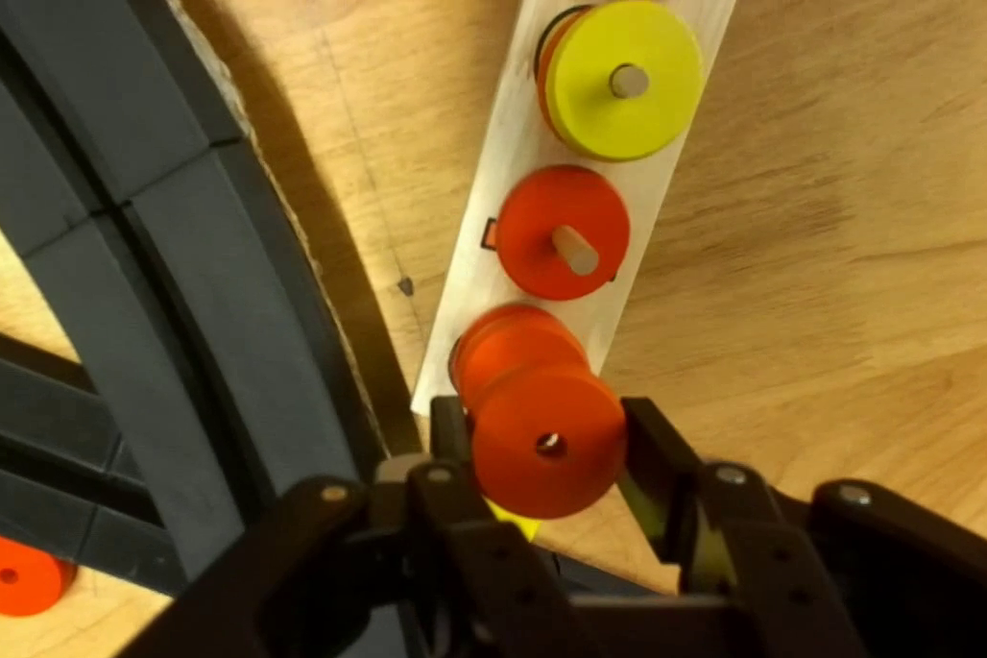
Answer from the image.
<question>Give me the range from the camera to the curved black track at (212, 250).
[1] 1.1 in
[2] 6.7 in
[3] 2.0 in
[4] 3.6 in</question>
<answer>2</answer>
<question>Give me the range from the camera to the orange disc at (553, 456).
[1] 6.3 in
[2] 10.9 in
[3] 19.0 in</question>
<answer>1</answer>
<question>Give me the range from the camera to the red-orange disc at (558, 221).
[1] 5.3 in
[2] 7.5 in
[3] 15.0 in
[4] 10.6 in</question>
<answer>2</answer>
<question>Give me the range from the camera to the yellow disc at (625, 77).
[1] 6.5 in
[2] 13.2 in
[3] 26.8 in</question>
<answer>1</answer>
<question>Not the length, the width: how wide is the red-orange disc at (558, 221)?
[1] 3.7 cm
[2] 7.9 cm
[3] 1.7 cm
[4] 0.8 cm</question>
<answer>1</answer>
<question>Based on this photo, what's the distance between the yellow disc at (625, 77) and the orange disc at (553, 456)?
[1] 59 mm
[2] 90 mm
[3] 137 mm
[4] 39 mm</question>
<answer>2</answer>
